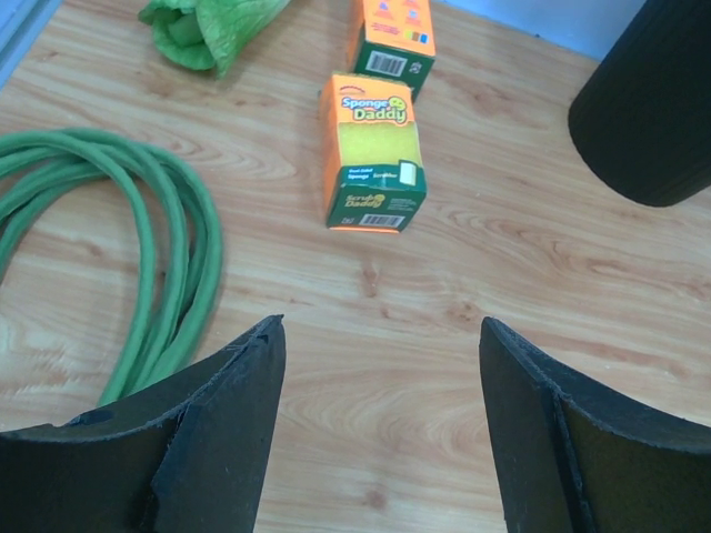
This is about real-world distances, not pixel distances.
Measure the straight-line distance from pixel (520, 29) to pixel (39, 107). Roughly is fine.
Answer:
568 millimetres
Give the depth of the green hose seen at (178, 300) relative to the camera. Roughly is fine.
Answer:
328 millimetres
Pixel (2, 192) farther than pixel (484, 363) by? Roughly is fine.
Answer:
224 millimetres
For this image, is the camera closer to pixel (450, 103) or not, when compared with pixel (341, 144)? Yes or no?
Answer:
no
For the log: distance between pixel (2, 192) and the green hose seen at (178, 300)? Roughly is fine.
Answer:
159 millimetres
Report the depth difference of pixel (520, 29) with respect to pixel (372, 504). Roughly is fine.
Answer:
307 millimetres
